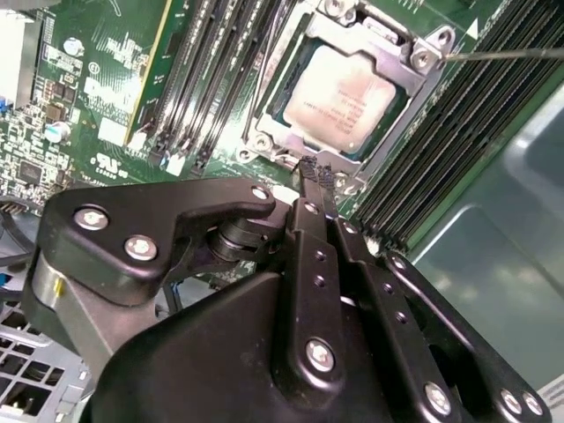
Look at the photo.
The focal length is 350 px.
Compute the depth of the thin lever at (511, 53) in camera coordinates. 12.1 cm
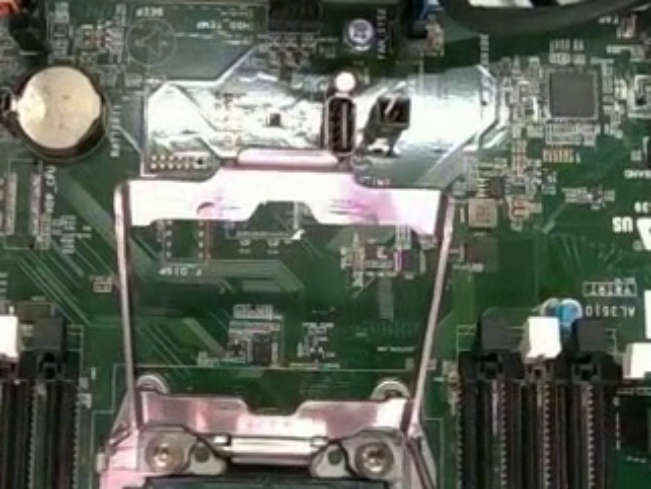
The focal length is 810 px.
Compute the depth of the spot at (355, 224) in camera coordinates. 19.1 cm
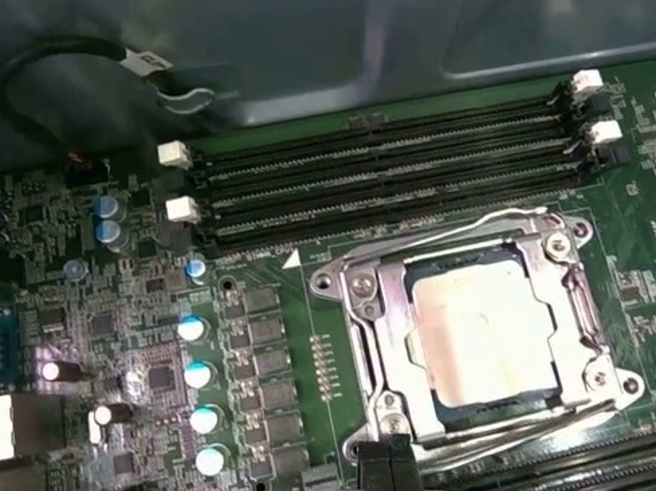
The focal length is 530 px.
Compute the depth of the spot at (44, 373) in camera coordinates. 16.4 cm
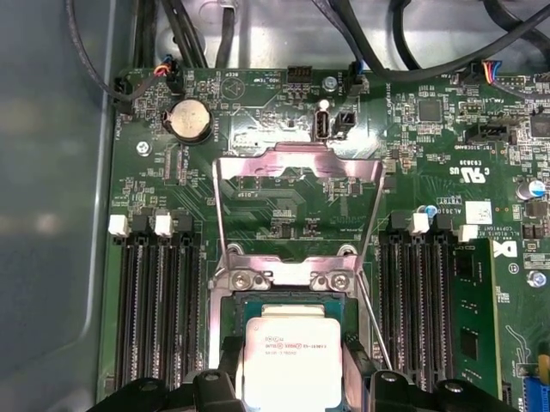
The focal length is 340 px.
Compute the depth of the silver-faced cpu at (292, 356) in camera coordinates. 15.1 cm
